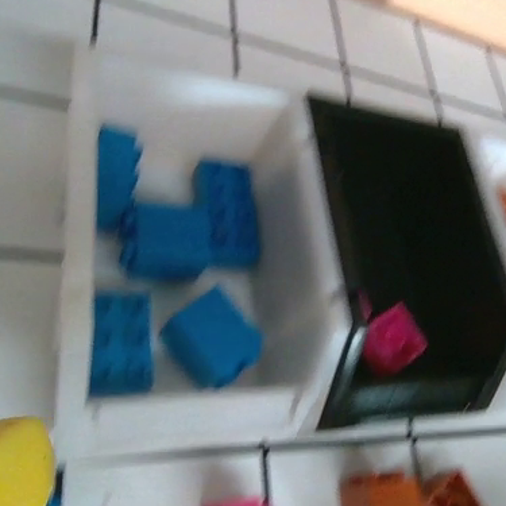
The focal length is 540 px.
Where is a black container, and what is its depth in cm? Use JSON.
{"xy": [413, 236], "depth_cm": 37.7}
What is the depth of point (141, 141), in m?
0.30
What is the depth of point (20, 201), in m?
0.28
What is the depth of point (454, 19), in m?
0.56
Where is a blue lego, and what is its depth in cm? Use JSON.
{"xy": [207, 335], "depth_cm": 26.1}
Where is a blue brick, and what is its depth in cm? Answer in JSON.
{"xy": [221, 185], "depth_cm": 31.7}
